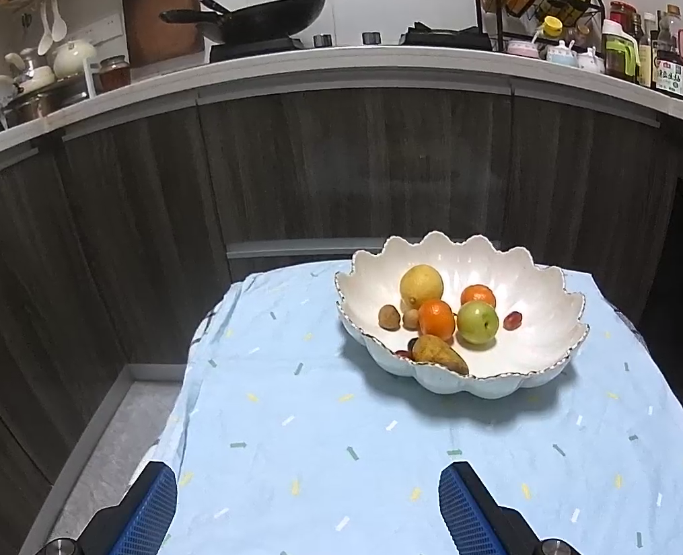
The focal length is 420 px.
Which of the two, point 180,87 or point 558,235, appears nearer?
point 180,87

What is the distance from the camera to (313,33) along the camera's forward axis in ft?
3.681

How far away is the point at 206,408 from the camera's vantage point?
0.374m

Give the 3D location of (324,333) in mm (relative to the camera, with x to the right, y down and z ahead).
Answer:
(-20, 65, 482)

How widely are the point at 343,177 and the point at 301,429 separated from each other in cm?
54.6

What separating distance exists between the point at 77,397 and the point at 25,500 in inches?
11.53

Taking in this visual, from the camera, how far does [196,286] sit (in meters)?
0.923

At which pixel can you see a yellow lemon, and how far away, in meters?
(421, 285), 0.475 meters

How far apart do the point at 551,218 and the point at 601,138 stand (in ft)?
0.686

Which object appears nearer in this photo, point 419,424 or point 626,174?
point 419,424

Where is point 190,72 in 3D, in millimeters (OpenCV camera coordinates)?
(-266, -394, 671)

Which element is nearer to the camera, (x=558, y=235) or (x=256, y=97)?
(x=256, y=97)

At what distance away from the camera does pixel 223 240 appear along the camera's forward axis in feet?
2.838

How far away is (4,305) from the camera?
0.609 meters

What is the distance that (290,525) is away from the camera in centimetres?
26.5

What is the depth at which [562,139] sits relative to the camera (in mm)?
704

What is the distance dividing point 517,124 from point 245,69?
501 millimetres

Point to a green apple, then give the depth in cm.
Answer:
(477,322), 42.3 cm

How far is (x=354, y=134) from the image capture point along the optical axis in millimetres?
744

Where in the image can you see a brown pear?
(436, 350)
